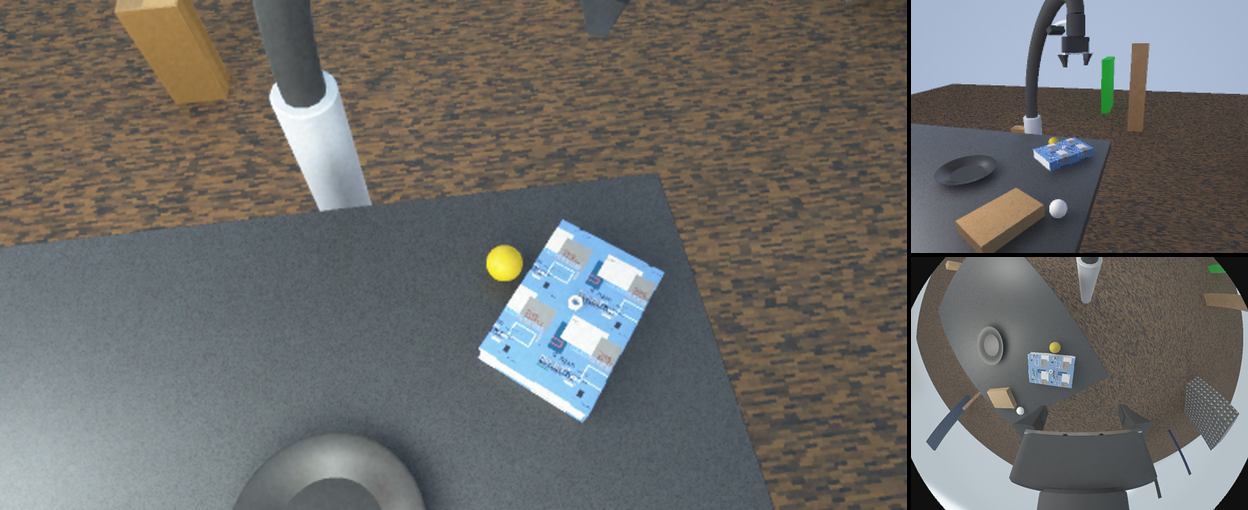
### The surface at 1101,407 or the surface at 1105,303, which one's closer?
surface at 1105,303

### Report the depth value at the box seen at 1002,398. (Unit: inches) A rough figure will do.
19

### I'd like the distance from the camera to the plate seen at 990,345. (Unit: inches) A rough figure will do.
15

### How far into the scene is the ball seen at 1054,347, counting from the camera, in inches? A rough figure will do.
14

